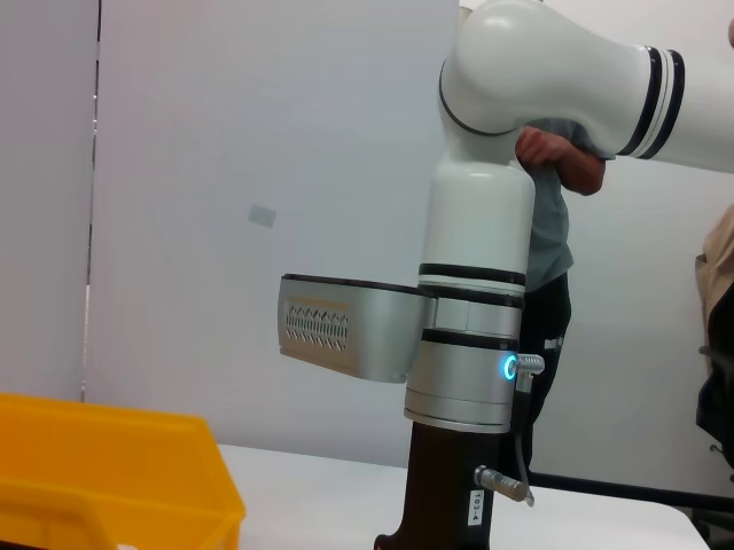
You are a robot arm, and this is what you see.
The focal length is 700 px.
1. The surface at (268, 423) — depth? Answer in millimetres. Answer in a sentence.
The distance from the camera to the surface at (268, 423) is 806mm.
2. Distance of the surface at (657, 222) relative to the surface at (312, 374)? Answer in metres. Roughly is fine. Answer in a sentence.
Between the surface at (312, 374) and the surface at (657, 222), the distance is 1.98m.
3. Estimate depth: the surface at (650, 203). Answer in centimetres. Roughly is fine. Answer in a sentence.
The estimated depth of the surface at (650, 203) from the camera is 242cm.
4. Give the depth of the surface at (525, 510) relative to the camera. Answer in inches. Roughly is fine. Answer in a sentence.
The camera sees the surface at (525, 510) at a depth of 26in.
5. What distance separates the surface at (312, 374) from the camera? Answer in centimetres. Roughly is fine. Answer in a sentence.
The z-distance from the camera to the surface at (312, 374) is 80cm.
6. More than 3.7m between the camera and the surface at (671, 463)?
Nope
